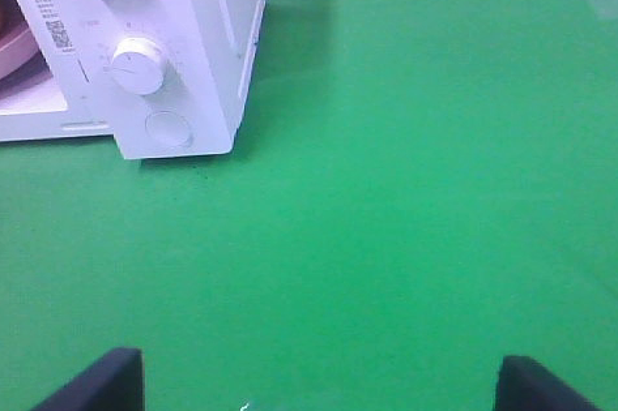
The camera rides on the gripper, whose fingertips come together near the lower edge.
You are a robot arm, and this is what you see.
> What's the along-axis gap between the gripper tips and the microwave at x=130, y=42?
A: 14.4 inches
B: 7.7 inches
A
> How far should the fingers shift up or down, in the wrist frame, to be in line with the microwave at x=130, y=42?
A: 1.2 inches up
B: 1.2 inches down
A
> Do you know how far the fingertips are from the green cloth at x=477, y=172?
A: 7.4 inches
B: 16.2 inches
B
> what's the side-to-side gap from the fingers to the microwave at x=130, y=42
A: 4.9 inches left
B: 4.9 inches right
A
